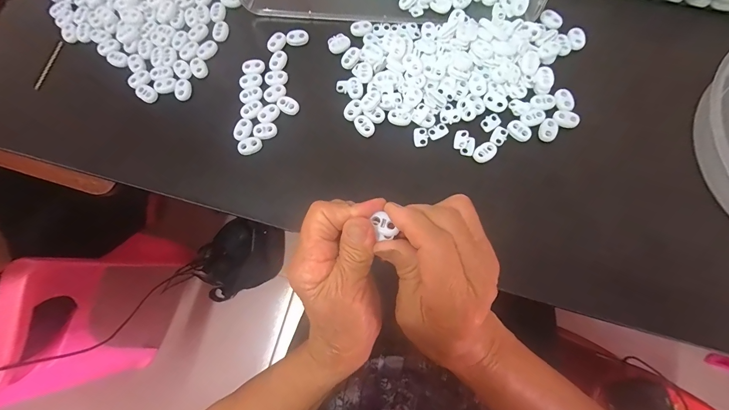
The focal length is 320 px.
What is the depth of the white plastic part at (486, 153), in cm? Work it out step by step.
Opposite edges: (474, 159), (495, 145)
Actual span ≈ 2.4 cm
Span in the image = √((495 − 474)² + (159 − 145)²) = 25 px
Depth = focal length × actual span ÷ span in the image = 320 × 2.4 ÷ 25 = 30.7 cm
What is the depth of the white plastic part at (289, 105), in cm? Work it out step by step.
Opposite edges: (277, 100), (299, 111)
Actual span ≈ 2.4 cm
Span in the image = √((299 − 277)² + (111 − 100)²) = 25 px
Depth = focal length × actual span ÷ span in the image = 320 × 2.4 ÷ 25 = 30.7 cm
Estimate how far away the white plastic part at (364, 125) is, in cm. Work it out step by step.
Opposite edges: (356, 117), (372, 135)
Actual span ≈ 2.3 cm
Span in the image = √((372 − 356)² + (135 − 117)²) = 24 px
Depth = focal length × actual span ÷ span in the image = 320 × 2.3 ÷ 24 = 30.7 cm
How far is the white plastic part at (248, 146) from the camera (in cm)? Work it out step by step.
Opposite edges: (237, 146), (262, 146)
Actual span ≈ 2.4 cm
Span in the image = 262 − 237 = 25 px
Depth = focal length × actual span ÷ span in the image = 320 × 2.4 ÷ 25 = 30.7 cm
